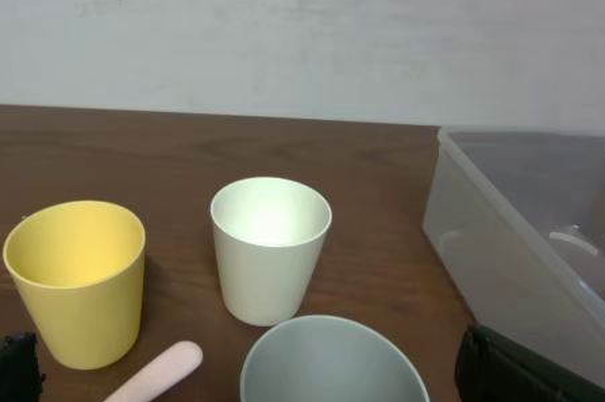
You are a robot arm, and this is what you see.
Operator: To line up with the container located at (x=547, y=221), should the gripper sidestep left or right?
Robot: Right
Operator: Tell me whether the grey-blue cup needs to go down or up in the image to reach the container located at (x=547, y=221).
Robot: Up
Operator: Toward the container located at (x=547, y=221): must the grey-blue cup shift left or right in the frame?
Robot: Right
